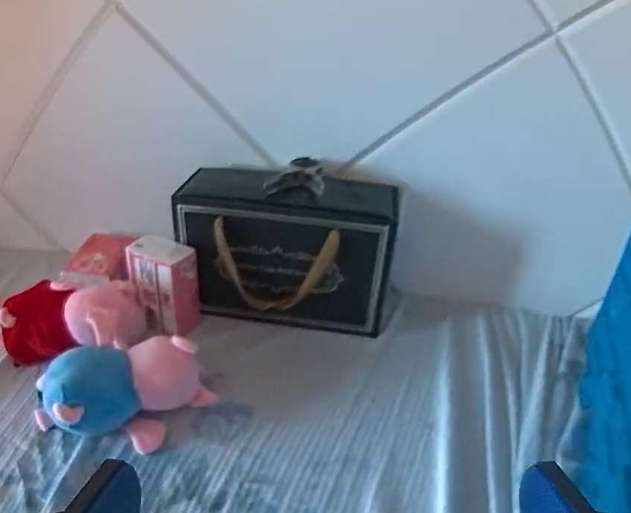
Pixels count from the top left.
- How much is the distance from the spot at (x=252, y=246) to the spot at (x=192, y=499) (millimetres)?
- 307 millimetres.
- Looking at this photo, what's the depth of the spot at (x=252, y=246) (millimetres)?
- 571 millimetres.
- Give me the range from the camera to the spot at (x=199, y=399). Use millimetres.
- 497 millimetres.
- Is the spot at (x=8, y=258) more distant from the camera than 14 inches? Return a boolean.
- True
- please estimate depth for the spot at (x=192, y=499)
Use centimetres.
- 40.0 centimetres.
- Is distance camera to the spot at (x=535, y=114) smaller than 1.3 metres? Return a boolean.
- True
